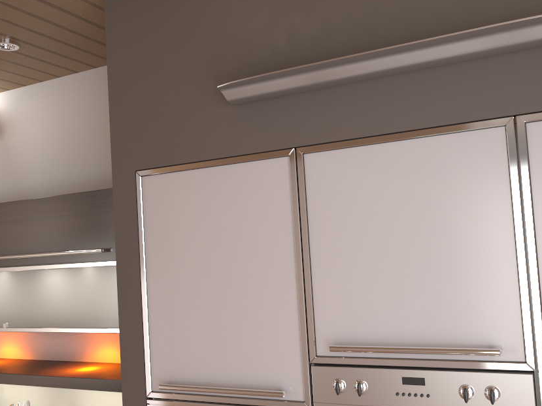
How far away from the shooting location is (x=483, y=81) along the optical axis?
149 cm

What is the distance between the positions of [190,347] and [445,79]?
1.12 metres

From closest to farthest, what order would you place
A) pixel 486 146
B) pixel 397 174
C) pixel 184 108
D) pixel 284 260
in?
pixel 486 146, pixel 397 174, pixel 284 260, pixel 184 108

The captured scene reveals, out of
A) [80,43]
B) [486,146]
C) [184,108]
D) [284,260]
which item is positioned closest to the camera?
[486,146]

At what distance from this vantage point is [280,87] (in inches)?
66.0

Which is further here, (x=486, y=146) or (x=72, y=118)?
(x=72, y=118)

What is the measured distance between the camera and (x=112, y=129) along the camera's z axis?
80.0 inches

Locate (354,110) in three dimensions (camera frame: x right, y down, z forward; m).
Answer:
(0.24, -0.26, 1.64)

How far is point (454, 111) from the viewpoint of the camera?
1.51m

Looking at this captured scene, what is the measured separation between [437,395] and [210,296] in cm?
74

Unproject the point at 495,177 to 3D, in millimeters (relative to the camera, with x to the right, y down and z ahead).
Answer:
(567, -63, 1471)

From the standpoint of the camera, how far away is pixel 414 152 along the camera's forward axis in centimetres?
157

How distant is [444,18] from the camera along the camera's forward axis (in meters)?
1.54

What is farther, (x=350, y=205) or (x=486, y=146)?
(x=350, y=205)

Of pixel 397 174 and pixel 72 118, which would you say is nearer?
pixel 397 174

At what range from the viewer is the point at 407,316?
1553mm

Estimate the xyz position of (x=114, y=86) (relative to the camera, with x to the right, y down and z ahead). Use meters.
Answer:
(-0.55, -0.41, 2.03)

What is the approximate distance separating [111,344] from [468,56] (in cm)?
209

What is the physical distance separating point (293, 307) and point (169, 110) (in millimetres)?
770

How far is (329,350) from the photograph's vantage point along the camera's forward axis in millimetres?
1613

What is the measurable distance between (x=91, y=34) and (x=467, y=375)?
6.45 feet

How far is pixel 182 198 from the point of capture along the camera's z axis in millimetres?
1896

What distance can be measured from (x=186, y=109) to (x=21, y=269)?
4.15 feet
